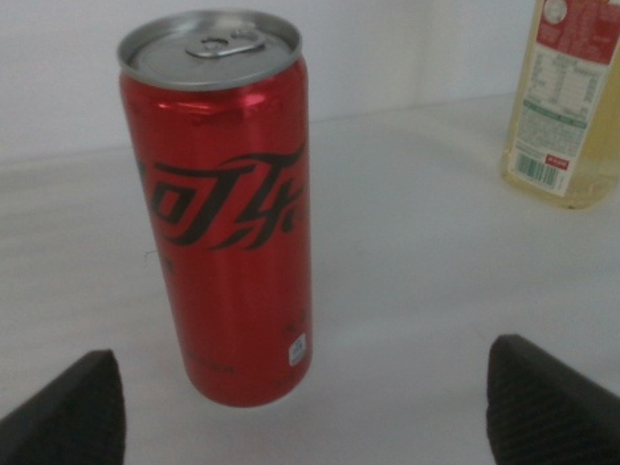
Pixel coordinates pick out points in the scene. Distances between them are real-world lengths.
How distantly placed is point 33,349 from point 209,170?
171 millimetres

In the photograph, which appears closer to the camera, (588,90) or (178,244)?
(178,244)

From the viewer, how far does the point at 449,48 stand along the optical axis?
0.433 meters

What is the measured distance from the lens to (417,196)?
1.253 ft

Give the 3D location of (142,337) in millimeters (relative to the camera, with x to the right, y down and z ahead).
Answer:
(-81, 51, 288)

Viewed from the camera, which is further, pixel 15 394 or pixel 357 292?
pixel 357 292

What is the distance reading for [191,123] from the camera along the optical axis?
0.158m

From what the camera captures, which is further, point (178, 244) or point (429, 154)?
point (429, 154)

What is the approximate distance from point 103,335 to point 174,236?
124mm

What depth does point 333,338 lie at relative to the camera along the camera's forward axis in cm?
28.6

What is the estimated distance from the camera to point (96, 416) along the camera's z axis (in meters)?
0.102

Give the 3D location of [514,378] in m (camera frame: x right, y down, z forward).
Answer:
(0.036, 0.025, 0.107)

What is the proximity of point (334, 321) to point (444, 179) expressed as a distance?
0.494 feet

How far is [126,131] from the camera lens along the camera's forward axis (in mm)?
413

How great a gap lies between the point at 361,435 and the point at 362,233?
13.5cm

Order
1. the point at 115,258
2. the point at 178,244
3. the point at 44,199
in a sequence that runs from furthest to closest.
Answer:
the point at 44,199
the point at 115,258
the point at 178,244

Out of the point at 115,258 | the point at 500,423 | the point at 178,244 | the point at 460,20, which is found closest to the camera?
the point at 500,423

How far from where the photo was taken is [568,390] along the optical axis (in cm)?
9.4

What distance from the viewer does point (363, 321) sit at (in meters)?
0.296

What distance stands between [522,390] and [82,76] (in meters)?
0.355

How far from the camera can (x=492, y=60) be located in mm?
447

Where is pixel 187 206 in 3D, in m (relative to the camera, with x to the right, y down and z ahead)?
(-0.036, -0.008, 0.178)

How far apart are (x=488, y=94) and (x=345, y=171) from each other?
0.461 ft
